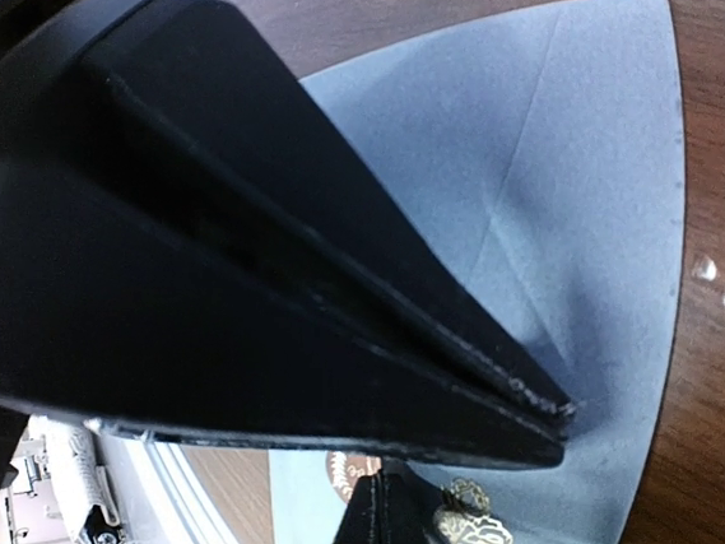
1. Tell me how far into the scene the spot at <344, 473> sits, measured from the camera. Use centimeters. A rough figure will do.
In this image, the depth of the spot at <344, 473> is roughly 11 cm.
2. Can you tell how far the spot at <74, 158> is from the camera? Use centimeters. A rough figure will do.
In this image, the depth of the spot at <74, 158> is roughly 3 cm.
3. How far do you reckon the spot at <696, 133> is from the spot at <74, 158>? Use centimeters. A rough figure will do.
The vector from the spot at <696, 133> to the spot at <74, 158> has a length of 8 cm.
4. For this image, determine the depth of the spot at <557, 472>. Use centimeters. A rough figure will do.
The estimated depth of the spot at <557, 472> from the camera is 7 cm.
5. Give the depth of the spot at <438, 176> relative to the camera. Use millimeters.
The spot at <438, 176> lies at roughly 85 mm from the camera.
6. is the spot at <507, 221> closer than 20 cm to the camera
Yes.
